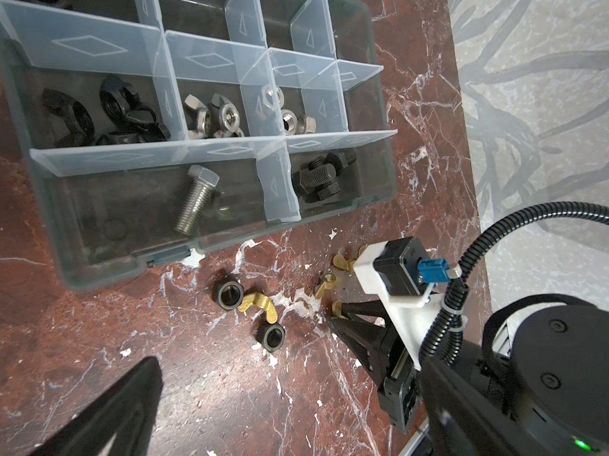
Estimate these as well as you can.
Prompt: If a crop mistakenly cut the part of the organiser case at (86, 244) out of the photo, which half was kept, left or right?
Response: right

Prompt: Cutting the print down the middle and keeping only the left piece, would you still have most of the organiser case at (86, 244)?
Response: yes

